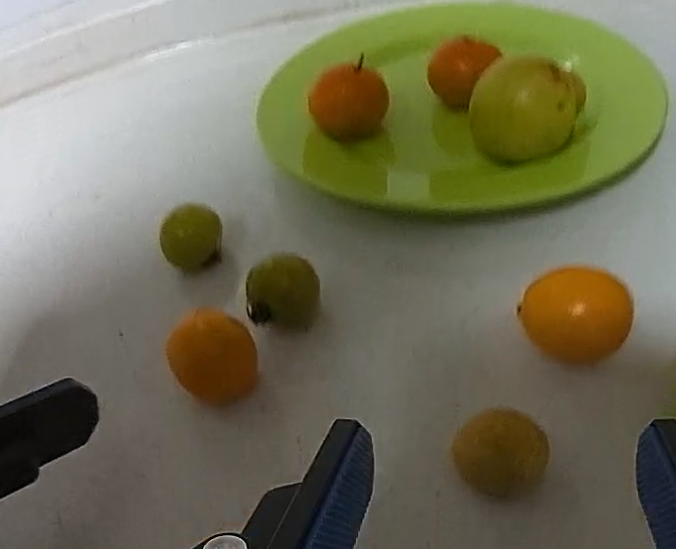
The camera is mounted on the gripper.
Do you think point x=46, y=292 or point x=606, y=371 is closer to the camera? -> Point x=606, y=371
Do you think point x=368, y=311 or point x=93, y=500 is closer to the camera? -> Point x=93, y=500
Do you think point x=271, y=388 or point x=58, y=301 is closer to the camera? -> Point x=271, y=388
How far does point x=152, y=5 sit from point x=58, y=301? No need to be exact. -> Approximately 28 cm
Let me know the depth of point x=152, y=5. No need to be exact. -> Approximately 45 cm
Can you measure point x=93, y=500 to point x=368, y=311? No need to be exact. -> Approximately 13 cm
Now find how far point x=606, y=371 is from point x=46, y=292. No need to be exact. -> Approximately 26 cm
